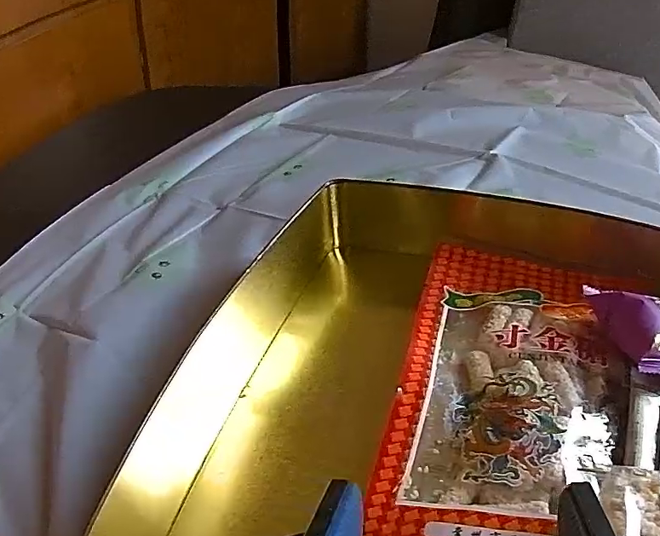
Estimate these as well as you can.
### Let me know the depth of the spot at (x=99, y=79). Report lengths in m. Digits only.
0.79

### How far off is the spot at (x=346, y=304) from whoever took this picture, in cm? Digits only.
31

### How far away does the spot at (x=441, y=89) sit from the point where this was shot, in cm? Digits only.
63

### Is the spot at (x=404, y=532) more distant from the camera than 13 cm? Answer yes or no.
Yes

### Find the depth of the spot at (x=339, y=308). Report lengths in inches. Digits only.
12

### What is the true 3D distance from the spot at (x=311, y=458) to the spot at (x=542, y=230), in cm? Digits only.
19

